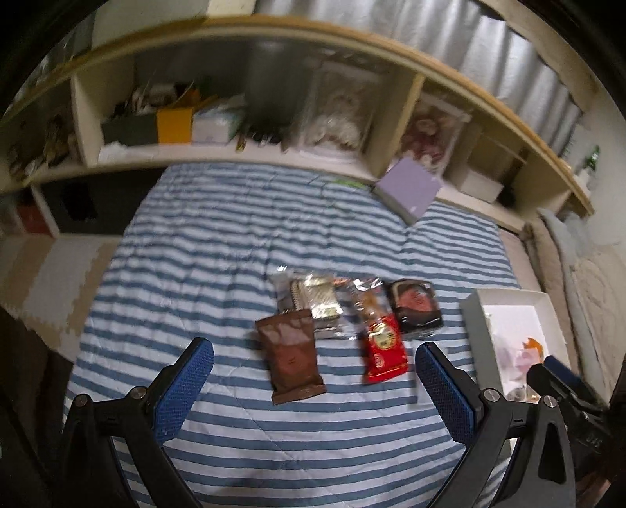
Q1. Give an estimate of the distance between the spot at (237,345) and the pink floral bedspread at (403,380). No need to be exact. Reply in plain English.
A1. I don't see any pink floral bedspread in this image.

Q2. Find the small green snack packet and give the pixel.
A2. This image doesn't seem to have a small green snack packet in it.

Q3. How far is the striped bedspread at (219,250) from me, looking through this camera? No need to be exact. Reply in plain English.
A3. The estimated depth of the striped bedspread at (219,250) from the camera is 296 mm.

